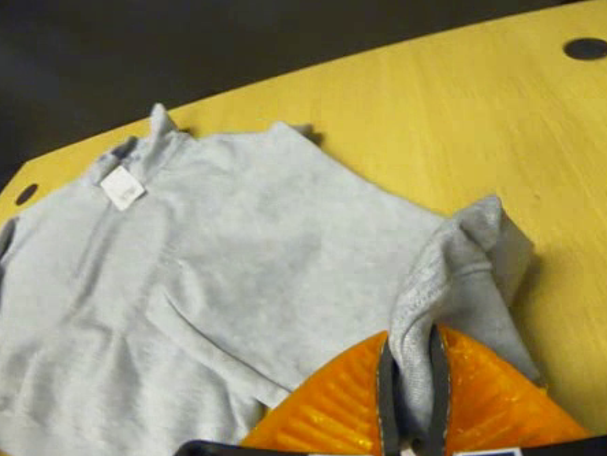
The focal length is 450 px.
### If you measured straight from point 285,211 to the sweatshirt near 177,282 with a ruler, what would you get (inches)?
4.4

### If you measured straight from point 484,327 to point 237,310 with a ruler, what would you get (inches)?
7.5

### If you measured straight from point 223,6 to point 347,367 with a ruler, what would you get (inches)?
22.3

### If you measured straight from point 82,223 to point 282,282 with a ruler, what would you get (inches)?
11.9

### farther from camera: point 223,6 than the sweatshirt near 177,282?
Yes

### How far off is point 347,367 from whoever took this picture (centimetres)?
11.8

